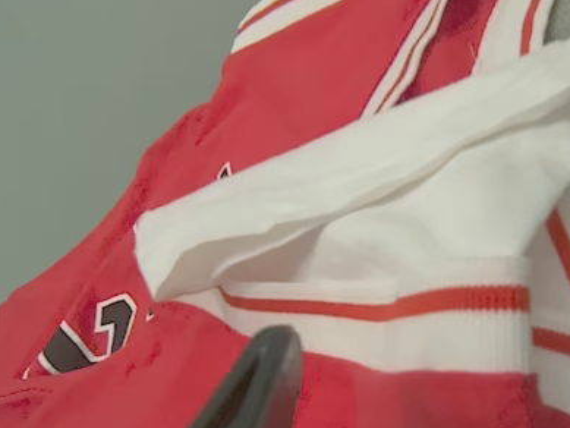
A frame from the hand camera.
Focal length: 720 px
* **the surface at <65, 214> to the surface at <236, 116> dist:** 49.0 cm
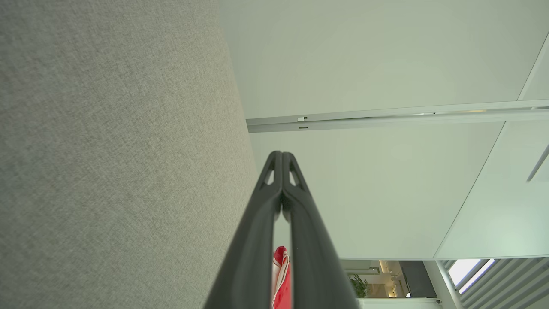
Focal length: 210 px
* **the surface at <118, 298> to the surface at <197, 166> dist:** 12.7 cm
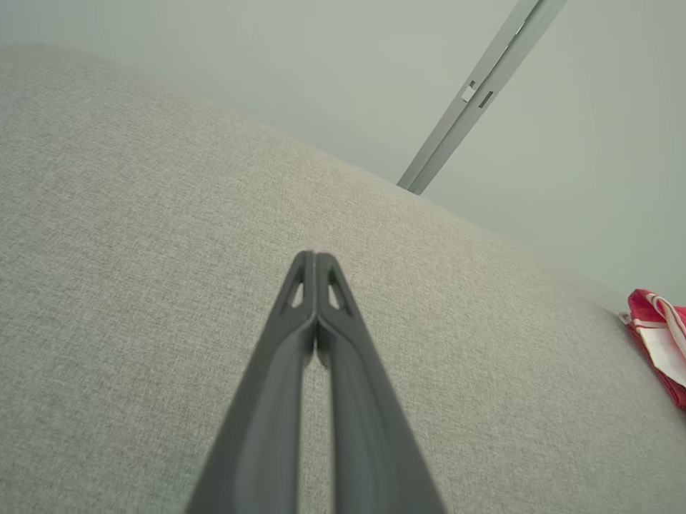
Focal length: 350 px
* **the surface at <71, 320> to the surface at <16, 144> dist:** 14.4 cm
